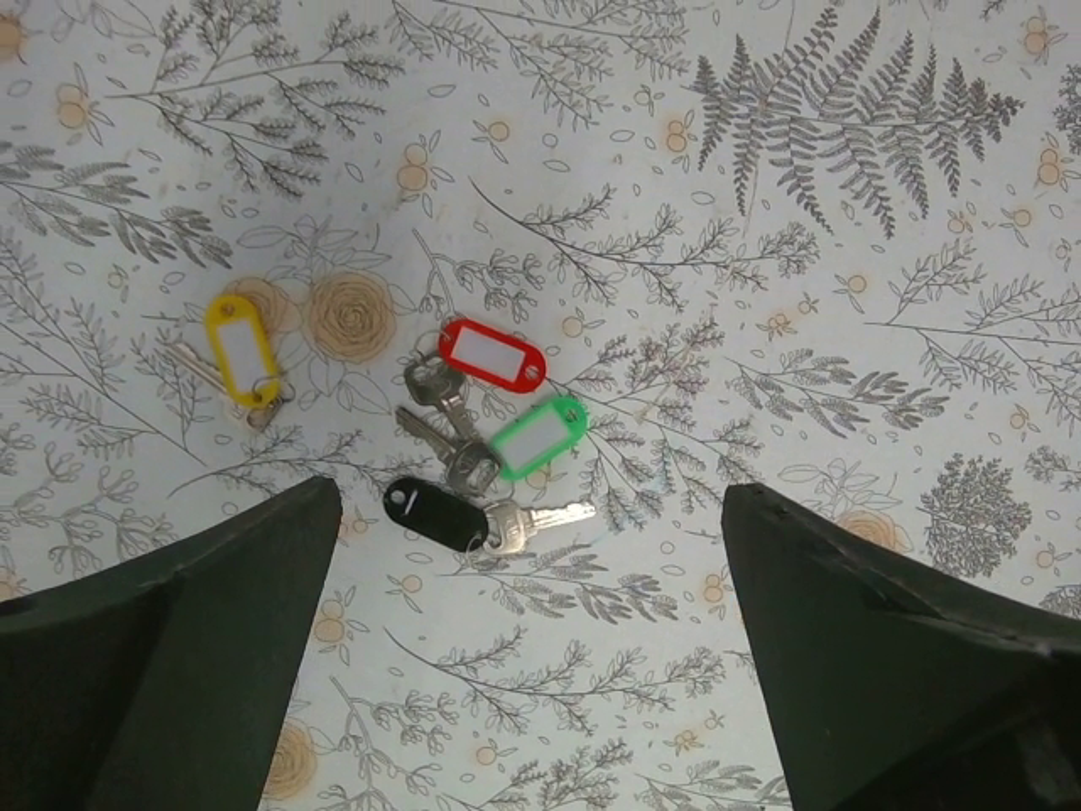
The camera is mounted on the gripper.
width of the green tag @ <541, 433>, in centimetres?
approx. 2.3 cm
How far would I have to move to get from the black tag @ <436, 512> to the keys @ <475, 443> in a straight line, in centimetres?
approx. 3.5 cm
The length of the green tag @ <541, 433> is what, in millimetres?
approx. 44 mm
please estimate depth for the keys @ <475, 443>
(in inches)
approx. 11.4 in
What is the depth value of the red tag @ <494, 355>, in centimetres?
approx. 28.6 cm
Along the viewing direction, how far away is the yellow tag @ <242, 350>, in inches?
approx. 10.8 in
